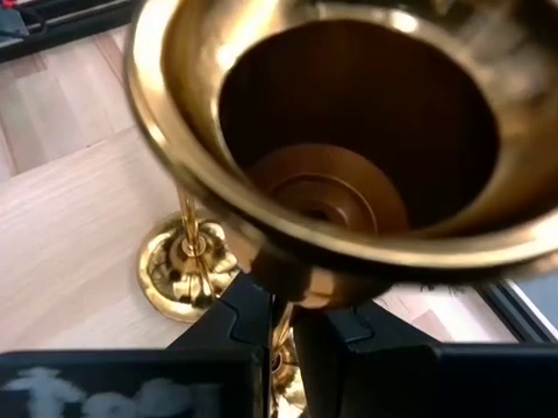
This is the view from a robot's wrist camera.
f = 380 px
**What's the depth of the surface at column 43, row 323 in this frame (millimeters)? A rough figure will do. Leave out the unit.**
190

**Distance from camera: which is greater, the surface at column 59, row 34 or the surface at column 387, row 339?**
surface at column 59, row 34

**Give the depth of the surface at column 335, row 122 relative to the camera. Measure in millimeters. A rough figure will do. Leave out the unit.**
86

